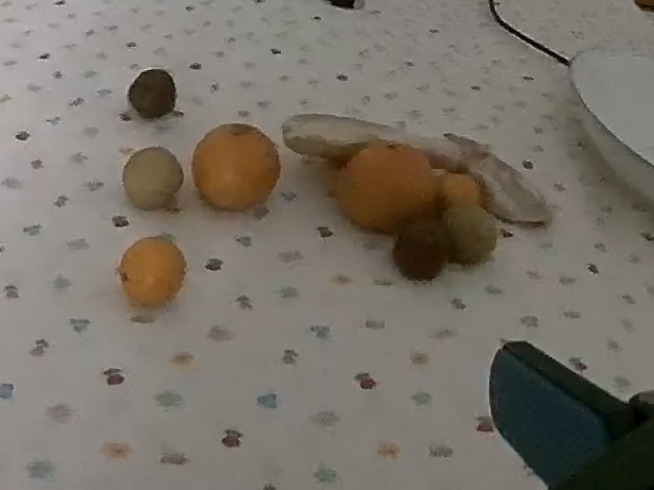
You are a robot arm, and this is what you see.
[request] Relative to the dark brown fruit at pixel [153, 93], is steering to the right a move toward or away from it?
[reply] Away from
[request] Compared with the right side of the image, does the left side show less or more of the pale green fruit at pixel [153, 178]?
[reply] More
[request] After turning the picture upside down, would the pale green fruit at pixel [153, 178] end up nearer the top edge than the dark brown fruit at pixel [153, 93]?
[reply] Yes
